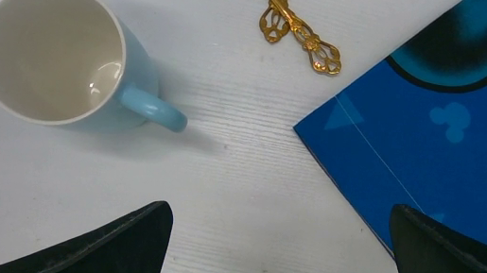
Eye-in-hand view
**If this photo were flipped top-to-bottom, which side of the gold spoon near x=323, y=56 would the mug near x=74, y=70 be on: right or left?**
left

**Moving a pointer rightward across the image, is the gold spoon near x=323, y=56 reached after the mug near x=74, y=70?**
yes

